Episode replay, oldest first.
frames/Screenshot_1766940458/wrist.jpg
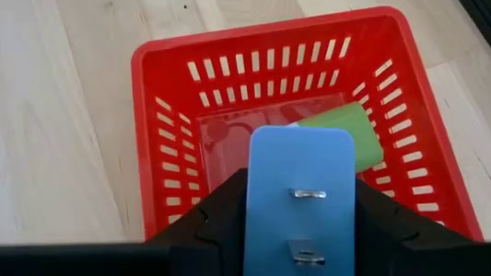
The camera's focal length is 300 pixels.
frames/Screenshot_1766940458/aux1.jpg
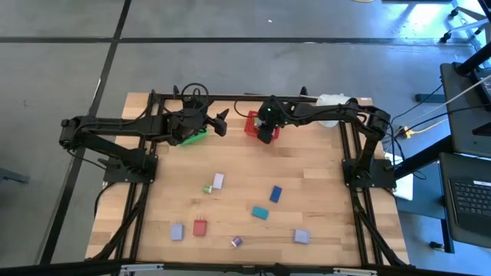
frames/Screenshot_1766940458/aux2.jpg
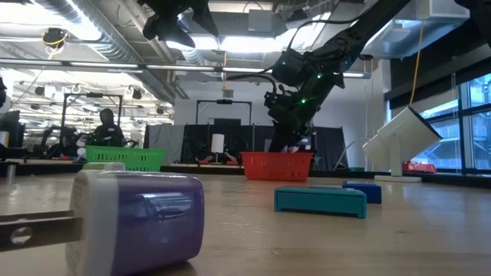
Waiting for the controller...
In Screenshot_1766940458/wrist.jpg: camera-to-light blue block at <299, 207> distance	7.8 centimetres.
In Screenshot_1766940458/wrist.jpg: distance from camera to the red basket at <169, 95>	13.8 centimetres.
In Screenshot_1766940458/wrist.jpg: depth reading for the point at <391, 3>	18.5 centimetres.
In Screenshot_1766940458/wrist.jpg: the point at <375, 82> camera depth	13.9 centimetres.
